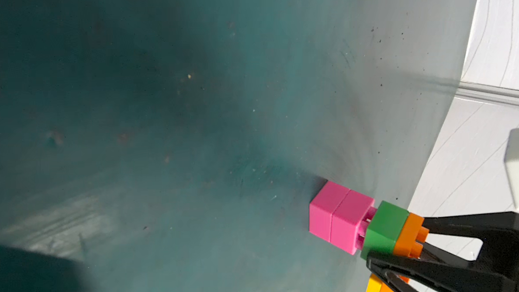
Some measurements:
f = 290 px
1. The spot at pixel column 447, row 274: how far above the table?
0.090 m.
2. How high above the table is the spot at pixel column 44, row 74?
0.000 m.
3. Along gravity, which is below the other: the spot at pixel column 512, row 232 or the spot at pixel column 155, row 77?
The spot at pixel column 155, row 77.
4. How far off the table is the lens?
0.081 m.
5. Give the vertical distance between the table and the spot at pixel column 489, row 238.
0.105 m.
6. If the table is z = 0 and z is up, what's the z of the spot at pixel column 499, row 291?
0.114 m.
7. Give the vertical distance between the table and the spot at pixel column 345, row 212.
0.025 m.
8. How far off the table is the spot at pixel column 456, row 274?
0.095 m.
